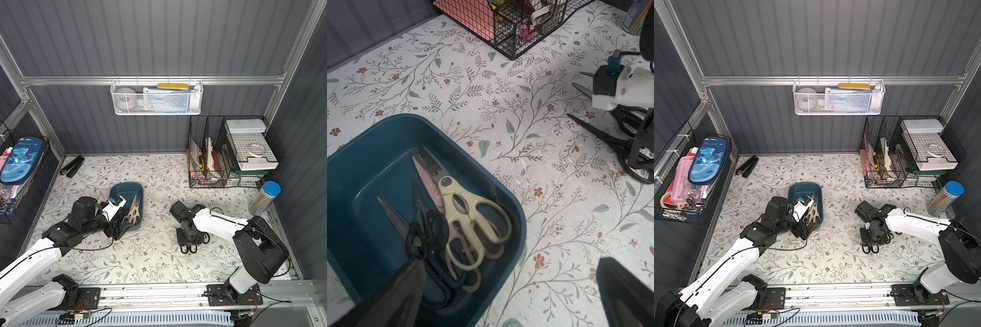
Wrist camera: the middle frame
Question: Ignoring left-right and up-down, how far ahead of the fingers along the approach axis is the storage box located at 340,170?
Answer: Approx. 14.3 cm.

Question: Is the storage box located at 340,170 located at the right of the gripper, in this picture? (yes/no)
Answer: No.

